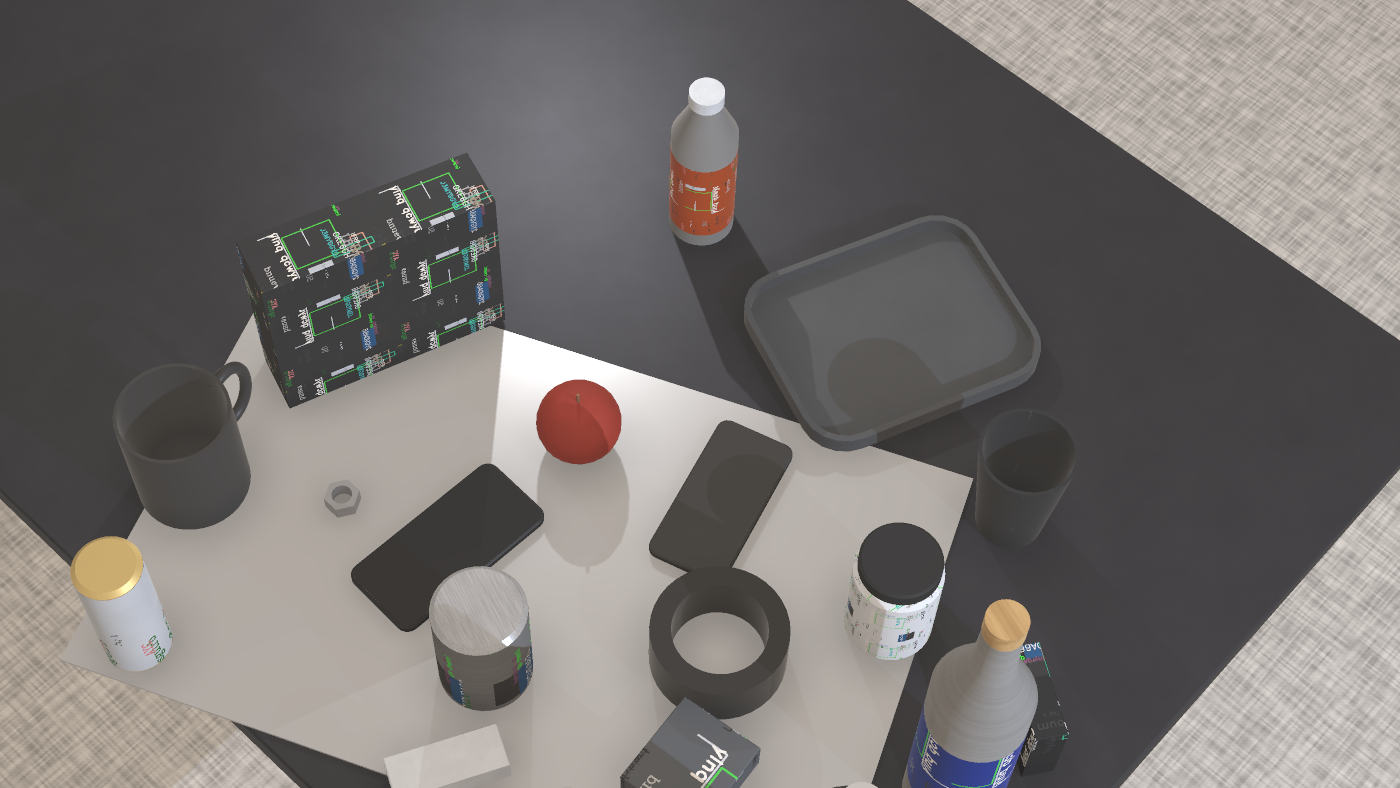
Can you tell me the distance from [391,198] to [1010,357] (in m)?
0.547

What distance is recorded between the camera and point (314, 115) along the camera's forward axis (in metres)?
2.051

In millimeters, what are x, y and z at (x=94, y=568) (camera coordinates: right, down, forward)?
(-447, 129, 1651)

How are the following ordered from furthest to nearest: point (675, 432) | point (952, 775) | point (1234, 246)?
point (1234, 246)
point (675, 432)
point (952, 775)

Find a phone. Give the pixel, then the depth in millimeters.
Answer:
[721, 499], 1839 millimeters

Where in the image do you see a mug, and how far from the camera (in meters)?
[179, 429], 1.853 meters

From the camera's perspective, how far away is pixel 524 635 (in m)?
1.677

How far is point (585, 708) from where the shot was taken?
1.748 meters

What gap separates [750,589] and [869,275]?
0.353m

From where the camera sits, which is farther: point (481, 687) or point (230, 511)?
point (230, 511)

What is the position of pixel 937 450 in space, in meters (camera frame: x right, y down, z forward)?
(0.200, 0.048, 1.882)

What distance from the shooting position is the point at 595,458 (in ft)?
6.017

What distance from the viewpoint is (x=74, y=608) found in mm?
2605

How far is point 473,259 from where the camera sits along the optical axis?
1.839 meters

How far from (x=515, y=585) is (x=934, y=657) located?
1.139 ft

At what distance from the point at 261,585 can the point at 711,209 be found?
19.72 inches

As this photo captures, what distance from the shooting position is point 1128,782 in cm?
252.7

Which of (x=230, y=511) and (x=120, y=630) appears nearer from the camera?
(x=120, y=630)

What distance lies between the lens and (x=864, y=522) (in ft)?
6.041
